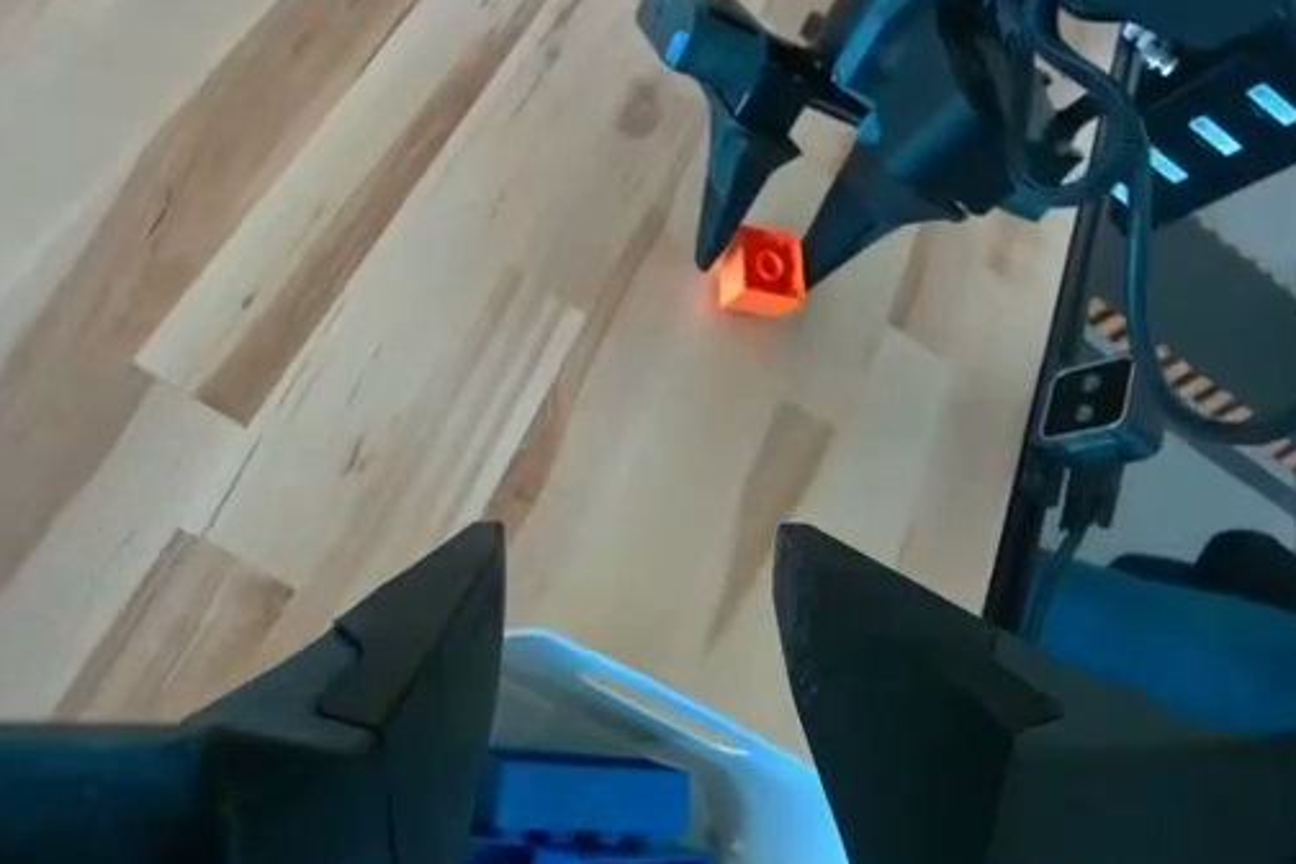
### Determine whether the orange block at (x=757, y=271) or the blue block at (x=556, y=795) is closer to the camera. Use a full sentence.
Of the orange block at (x=757, y=271) and the blue block at (x=556, y=795), the camera is closer to the blue block.

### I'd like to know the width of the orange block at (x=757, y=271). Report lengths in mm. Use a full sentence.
The physical width of the orange block at (x=757, y=271) comes out to 41 millimetres.

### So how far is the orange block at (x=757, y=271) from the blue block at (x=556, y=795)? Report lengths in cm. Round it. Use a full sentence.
From the orange block at (x=757, y=271) to the blue block at (x=556, y=795) it is 23 centimetres.

